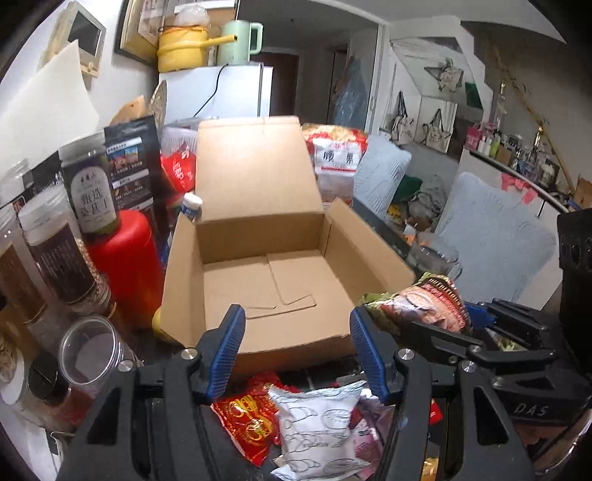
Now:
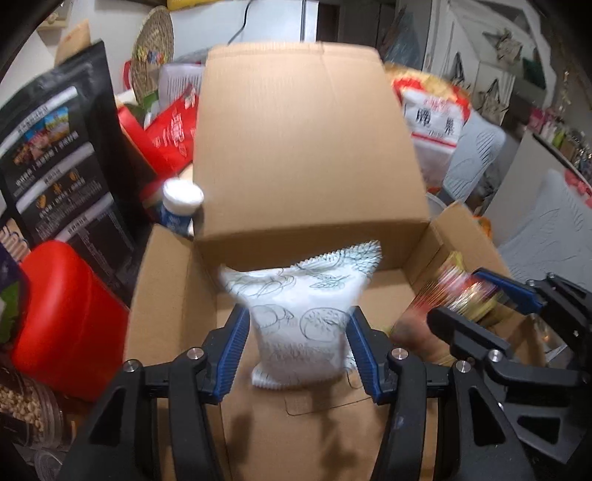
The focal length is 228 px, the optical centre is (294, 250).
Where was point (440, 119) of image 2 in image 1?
[341, 155]
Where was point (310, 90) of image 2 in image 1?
[255, 148]
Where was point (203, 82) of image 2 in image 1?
[197, 143]
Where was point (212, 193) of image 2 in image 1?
[205, 200]
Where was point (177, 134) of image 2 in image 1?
[178, 175]
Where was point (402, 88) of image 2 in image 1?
[314, 139]
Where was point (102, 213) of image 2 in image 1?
[147, 206]
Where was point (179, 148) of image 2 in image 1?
[180, 182]
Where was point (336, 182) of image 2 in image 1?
[267, 195]
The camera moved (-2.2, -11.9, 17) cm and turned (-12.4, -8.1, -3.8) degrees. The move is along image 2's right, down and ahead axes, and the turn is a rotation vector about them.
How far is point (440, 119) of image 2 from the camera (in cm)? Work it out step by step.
In image 1: (341, 155)
Lens distortion: too large to triangulate
Depth ≈ 24.8 cm
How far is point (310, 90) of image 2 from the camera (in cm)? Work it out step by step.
In image 1: (255, 148)
Lens distortion: too large to triangulate
Depth ≈ 19.6 cm
